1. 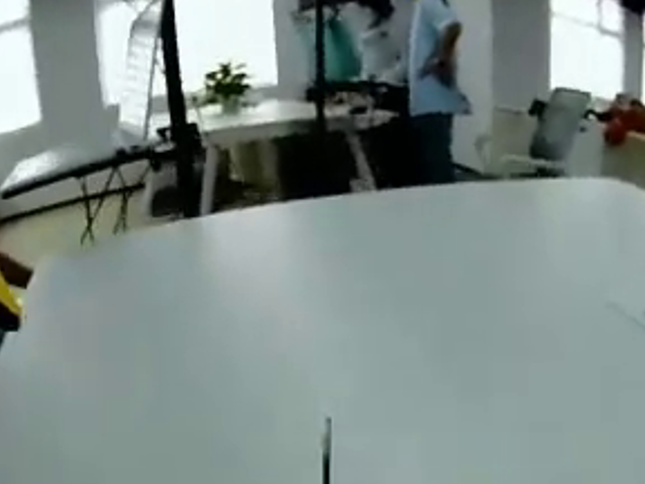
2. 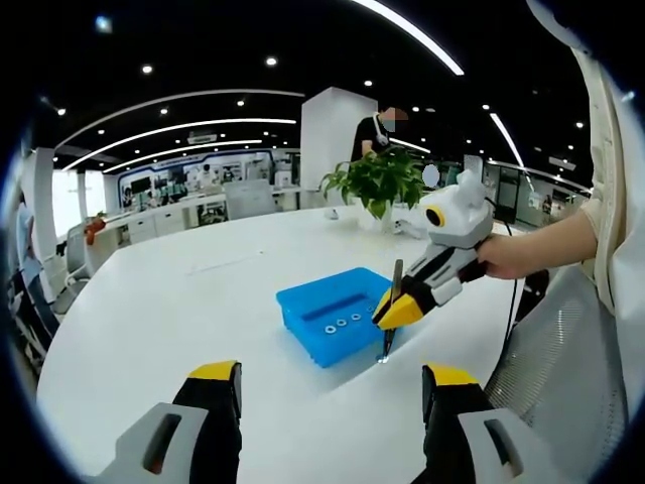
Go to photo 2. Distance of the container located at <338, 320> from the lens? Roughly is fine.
311 millimeters

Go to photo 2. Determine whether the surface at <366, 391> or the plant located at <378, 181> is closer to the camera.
the surface at <366, 391>

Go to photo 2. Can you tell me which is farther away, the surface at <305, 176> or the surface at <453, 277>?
the surface at <305, 176>

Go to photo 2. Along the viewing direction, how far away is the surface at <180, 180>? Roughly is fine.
3696 millimeters

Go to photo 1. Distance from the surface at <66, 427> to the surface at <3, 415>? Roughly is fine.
64 millimeters

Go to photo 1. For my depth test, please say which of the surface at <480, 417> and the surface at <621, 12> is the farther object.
the surface at <621, 12>

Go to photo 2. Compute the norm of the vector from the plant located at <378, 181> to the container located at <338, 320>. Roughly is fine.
492 millimeters

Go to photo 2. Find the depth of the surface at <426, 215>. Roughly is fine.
225 millimeters

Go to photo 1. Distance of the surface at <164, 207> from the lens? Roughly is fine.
1998 millimeters

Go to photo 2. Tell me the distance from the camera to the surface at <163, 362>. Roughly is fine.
200 millimeters

